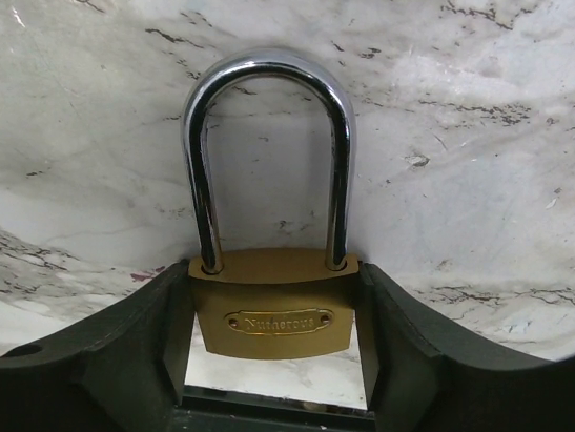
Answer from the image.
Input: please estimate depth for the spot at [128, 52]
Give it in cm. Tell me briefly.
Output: The spot at [128, 52] lies at roughly 10.2 centimeters from the camera.
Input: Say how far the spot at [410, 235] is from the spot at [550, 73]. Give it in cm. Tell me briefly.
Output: distance from the spot at [410, 235] to the spot at [550, 73] is roughly 6.3 centimeters
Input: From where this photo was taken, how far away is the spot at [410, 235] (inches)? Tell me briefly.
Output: Looking through the camera, the spot at [410, 235] is about 5.6 inches away.
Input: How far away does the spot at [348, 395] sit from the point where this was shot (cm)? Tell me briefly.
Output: Looking through the camera, the spot at [348, 395] is about 21.3 centimeters away.
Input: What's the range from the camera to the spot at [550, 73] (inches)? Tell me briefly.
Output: The distance between the lens and the spot at [550, 73] is 4.1 inches.
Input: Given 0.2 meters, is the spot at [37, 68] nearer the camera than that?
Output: Yep
